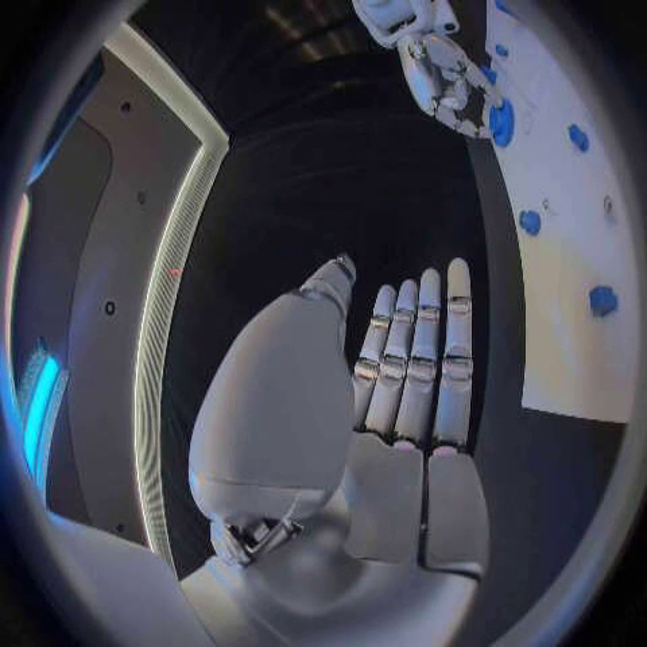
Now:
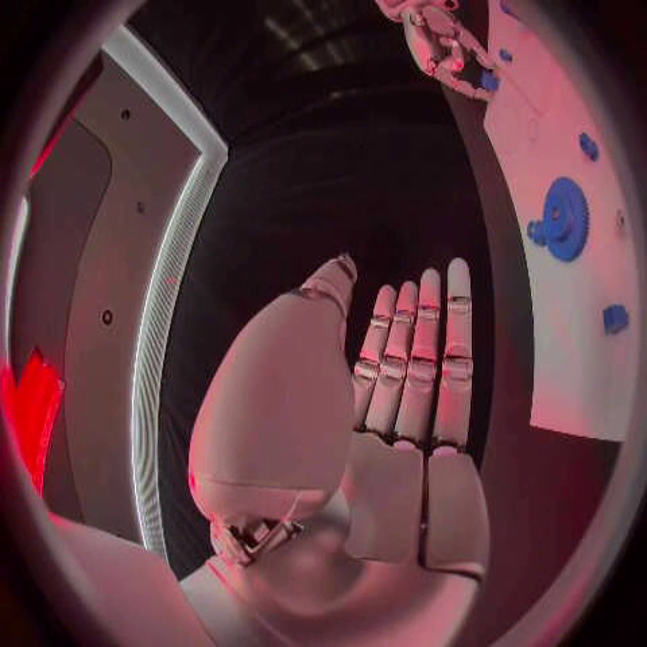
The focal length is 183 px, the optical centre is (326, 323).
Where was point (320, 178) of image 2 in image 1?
[321, 169]
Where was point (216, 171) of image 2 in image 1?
[217, 161]
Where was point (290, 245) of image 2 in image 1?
[291, 236]
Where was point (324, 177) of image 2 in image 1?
[325, 168]
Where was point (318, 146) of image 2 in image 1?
[320, 136]
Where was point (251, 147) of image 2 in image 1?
[252, 137]
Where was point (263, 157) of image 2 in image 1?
[264, 147]
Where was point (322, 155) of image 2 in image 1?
[324, 146]
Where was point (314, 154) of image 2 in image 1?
[316, 145]
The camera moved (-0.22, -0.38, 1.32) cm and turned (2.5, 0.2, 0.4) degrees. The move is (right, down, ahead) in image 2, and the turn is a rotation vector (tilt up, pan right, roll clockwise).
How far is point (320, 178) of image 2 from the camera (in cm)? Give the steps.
Match in image 1: (321, 169)
Lens distortion: too large to triangulate
Depth ≈ 74.2 cm
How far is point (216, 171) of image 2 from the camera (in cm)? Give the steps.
Match in image 1: (217, 161)
Lens distortion: too large to triangulate
Depth ≈ 117.4 cm
